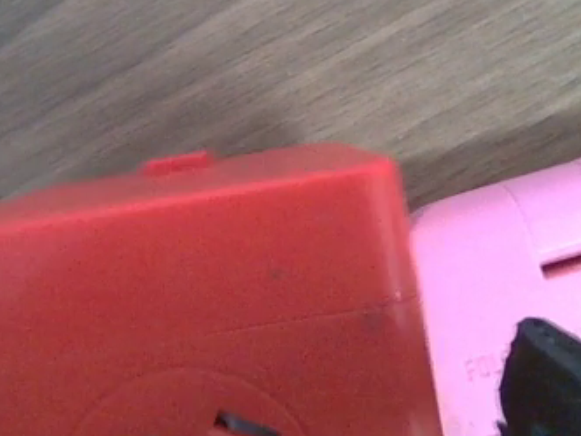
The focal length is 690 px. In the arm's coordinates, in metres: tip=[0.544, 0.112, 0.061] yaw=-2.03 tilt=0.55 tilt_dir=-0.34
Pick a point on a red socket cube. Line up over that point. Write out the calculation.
Red socket cube: at (168, 288)
Going straight down, the gripper lands at: (223, 365)
Gap right in the image ≈ -0.004 m
Gap up in the image ≈ 0.014 m
Image right, in the arm's axes = (cos(yaw), sin(yaw)) = (cos(-2.03), sin(-2.03)) = (-0.443, -0.896)
Image up, in the arm's axes = (-sin(yaw), cos(yaw)) = (0.896, -0.443)
Move = gap right × image right + gap up × image up = -0.004 × (-0.443, -0.896) + 0.014 × (0.896, -0.443) = (0.014, -0.003) m
Target = tip + move = (0.544, 0.112) + (0.014, -0.003) = (0.558, 0.109) m
Distance to move = √(0.014² + (-0.003)²) = 0.014 m
Lined up before the move (within 0.02 m)? 0.014 < 0.02, so yes
